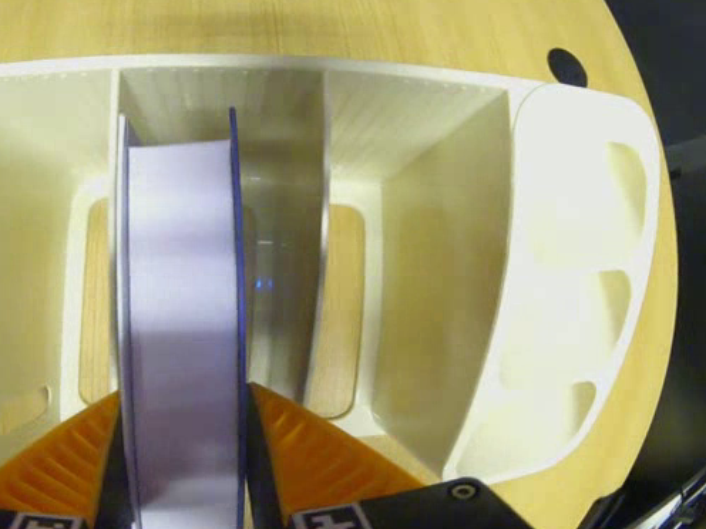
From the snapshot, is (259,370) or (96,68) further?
(259,370)

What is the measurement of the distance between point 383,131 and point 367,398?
0.22 m

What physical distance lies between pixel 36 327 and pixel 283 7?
342 mm

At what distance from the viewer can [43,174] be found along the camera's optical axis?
0.22 m

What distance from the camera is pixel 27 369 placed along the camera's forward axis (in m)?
0.23

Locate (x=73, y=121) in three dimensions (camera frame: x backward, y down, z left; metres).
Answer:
(-0.173, -0.075, 0.126)

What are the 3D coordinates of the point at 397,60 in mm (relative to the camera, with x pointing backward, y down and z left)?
(-345, -183, -49)

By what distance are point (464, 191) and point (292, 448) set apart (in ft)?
0.53

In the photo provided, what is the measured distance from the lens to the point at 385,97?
0.579 feet

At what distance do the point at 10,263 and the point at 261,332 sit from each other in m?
0.18

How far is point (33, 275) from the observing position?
233 millimetres

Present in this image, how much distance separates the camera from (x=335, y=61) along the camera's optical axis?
14.9 centimetres

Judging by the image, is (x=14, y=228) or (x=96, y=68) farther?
(x=14, y=228)

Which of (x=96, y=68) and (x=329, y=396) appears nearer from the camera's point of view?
(x=96, y=68)

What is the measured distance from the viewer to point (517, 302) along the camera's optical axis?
19.2 cm

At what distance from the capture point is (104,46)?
0.29m

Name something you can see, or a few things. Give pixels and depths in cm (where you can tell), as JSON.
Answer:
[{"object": "book", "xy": [181, 351], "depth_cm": 13.6}, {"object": "shelf", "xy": [540, 253]}]

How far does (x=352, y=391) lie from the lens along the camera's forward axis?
0.34 metres
